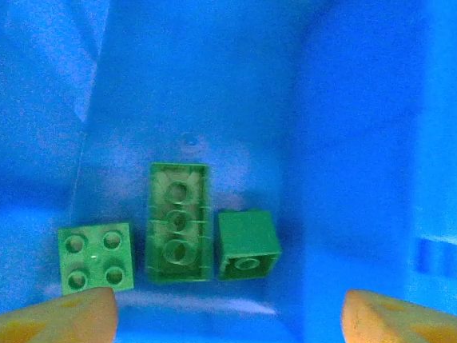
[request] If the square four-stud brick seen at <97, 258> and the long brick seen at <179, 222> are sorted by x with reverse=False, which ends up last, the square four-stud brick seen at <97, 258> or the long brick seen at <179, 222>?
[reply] the long brick
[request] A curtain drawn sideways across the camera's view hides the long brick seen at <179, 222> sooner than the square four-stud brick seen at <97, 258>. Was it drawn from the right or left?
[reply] right
